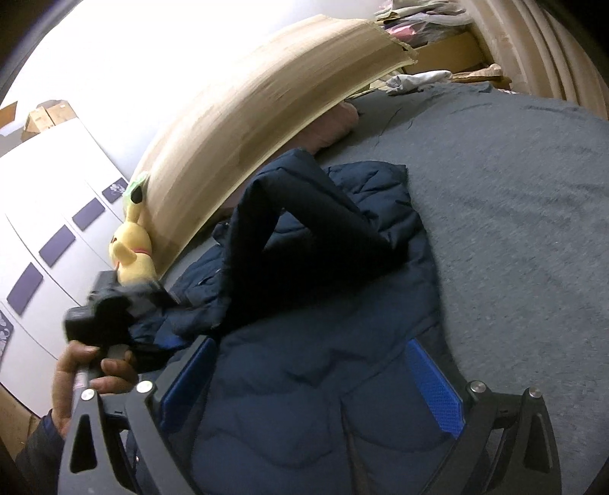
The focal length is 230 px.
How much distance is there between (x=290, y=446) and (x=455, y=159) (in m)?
0.302

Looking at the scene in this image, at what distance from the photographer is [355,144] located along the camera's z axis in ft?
1.374

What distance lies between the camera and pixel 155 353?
8.65 inches

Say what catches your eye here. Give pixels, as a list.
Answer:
- bed (533, 228)

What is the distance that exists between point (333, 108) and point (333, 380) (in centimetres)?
59.2

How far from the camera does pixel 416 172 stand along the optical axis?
23.1 cm

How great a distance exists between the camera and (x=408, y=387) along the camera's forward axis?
93 millimetres

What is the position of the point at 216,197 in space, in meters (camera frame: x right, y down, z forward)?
(-0.243, -0.183, 0.568)

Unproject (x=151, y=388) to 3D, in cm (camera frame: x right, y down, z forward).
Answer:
(-5.6, 4.4, 6.1)

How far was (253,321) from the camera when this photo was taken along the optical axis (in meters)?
0.204

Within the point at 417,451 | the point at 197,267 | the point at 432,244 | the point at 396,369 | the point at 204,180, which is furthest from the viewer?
the point at 204,180

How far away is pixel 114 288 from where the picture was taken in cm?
16.9

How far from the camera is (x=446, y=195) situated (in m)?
0.179

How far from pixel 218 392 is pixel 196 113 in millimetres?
704

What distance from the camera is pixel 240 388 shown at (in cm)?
15.5

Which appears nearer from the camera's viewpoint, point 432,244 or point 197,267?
point 432,244

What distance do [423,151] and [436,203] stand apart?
125 mm

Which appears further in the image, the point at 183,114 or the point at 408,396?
the point at 183,114
